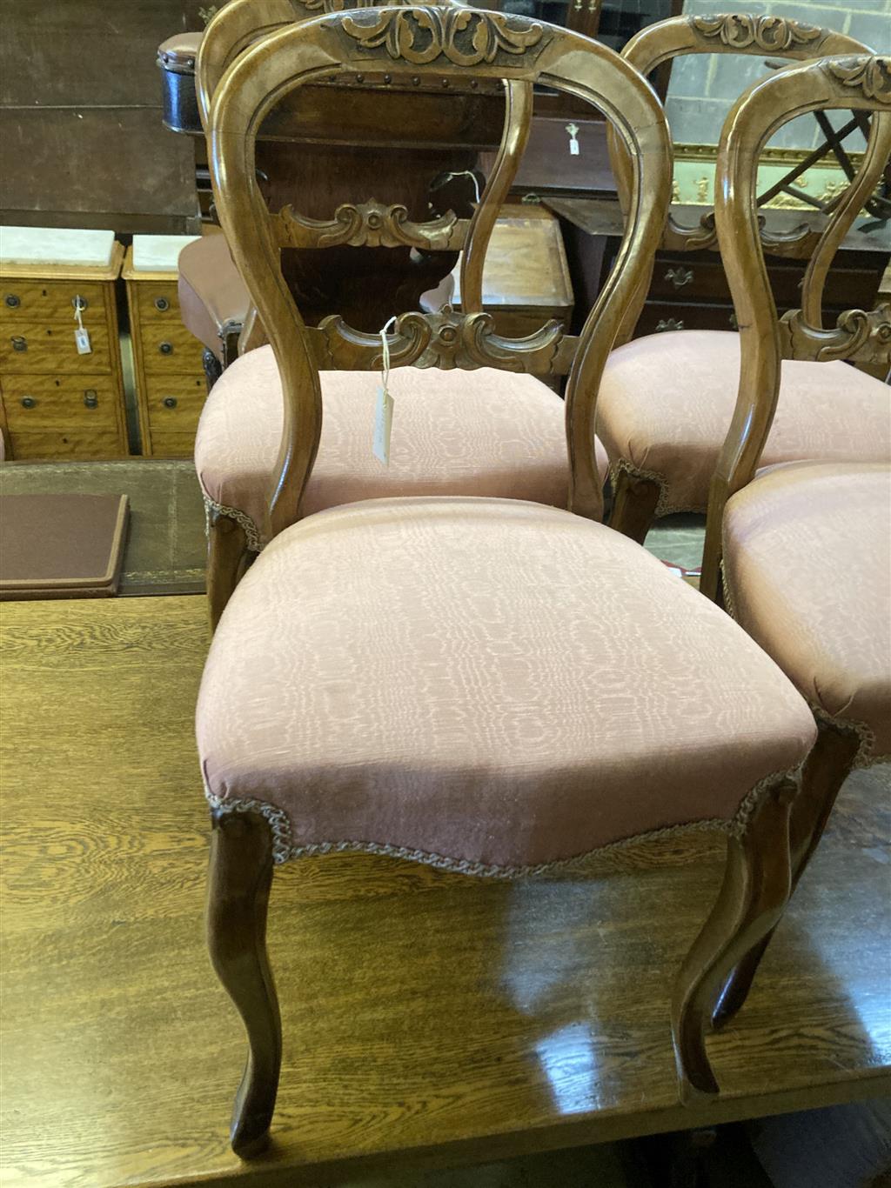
Grasp planning: width of the chair leg foot at (244, 964)?
4.7cm.
Let's figure out how wide the balloon back chair at (472, 597) is.
44.5cm.
Between the carved foliate ornament at (443, 343) and the string on price tag at (384, 404), which object is physically bigger?
The carved foliate ornament.
what is distance of the carved foliate ornament at (443, 343) to the camera
130.3cm.
